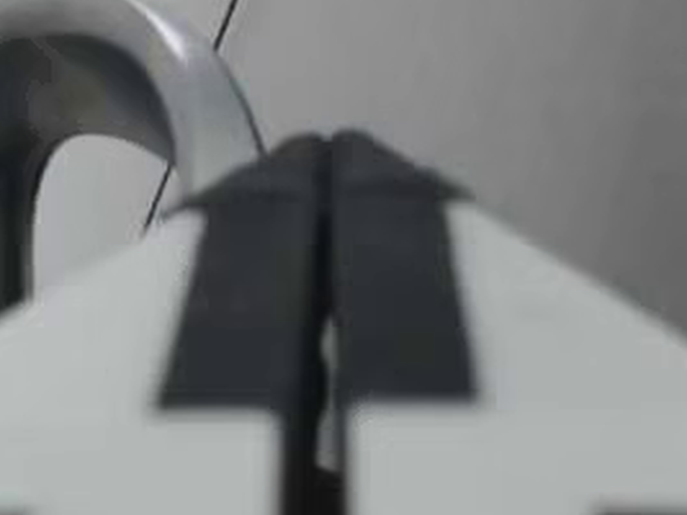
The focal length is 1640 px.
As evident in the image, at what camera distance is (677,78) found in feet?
1.236

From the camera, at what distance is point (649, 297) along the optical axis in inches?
15.88

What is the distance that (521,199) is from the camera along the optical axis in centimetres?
43.4

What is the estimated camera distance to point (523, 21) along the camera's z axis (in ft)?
1.359

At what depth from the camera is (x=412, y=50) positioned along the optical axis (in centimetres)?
45.4

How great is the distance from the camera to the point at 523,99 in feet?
1.385

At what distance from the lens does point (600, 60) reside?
0.396m

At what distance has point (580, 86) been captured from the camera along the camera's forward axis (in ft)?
1.326

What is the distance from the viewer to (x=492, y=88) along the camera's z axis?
0.431m
